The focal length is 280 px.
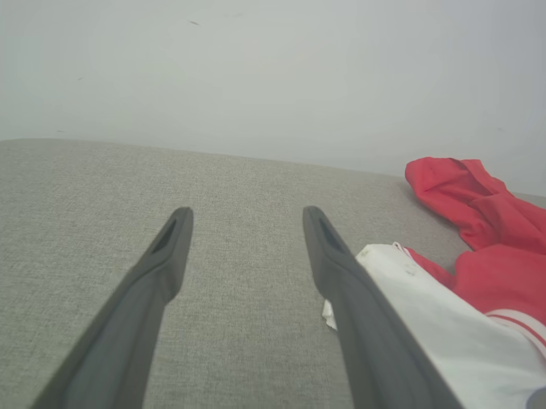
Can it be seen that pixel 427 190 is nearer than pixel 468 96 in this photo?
Yes

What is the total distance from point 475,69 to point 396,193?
0.355m

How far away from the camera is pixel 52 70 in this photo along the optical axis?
457 millimetres

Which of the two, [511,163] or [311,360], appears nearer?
[311,360]

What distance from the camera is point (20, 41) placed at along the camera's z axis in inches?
16.78

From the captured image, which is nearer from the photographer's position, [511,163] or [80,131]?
[80,131]

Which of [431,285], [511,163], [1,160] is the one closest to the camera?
[431,285]

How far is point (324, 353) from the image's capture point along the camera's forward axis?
0.600 feet

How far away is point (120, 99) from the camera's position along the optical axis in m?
0.496

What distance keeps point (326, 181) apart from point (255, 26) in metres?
0.296

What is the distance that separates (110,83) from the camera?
479 mm

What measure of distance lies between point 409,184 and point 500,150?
0.383 meters

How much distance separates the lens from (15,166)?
296mm

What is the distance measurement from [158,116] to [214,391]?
496 mm

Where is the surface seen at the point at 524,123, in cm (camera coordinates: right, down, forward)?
(53.7, -17.3, 59.3)

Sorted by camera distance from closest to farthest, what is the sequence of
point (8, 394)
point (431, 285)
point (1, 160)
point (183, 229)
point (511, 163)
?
point (183, 229) < point (8, 394) < point (431, 285) < point (1, 160) < point (511, 163)

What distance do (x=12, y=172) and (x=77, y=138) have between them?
283 millimetres

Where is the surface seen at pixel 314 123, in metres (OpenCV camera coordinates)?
(0.081, -0.163, 0.555)

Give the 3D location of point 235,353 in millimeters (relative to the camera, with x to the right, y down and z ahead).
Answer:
(-23, 92, 172)

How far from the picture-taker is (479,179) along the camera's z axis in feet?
1.183

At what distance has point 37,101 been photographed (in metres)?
0.484

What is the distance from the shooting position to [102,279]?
7.65 inches

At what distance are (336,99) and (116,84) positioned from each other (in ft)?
1.352
